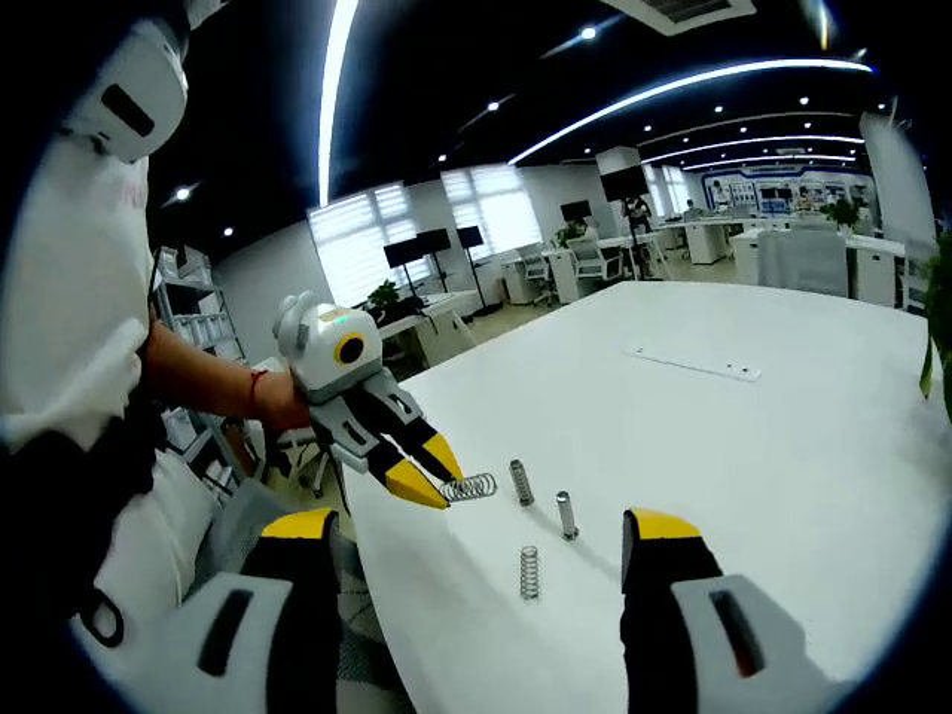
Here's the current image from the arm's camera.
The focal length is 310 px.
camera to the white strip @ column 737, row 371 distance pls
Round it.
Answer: 16 inches
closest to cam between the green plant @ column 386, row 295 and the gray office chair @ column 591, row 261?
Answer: The green plant
